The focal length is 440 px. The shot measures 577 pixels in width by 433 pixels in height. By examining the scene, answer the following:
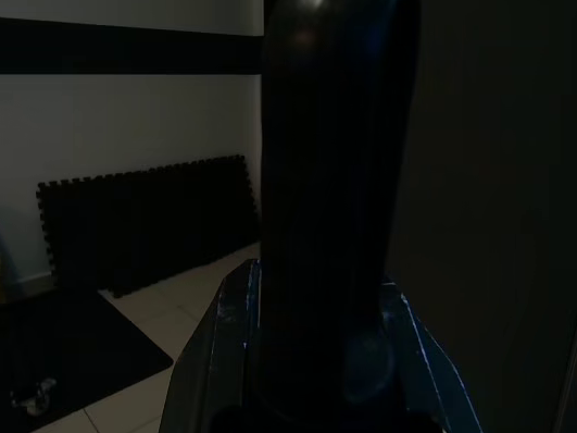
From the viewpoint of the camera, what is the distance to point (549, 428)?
2.754 feet

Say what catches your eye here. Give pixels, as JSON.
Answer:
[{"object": "dark handle", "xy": [337, 174]}]

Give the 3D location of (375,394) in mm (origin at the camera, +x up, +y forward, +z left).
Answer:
(-26, 65, -13)

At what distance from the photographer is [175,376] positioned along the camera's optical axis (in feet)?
0.223

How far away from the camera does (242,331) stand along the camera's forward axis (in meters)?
0.072

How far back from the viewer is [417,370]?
6.8cm

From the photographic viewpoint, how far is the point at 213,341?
7.0 centimetres

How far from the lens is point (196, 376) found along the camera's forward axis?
66 mm

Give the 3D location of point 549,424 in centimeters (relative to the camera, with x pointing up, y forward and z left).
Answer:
(-39.5, 83.9, -49.4)

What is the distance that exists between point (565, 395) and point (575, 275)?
23.1 centimetres

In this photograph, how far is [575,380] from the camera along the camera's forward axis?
31.40 inches

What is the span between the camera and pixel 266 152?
0.228 ft
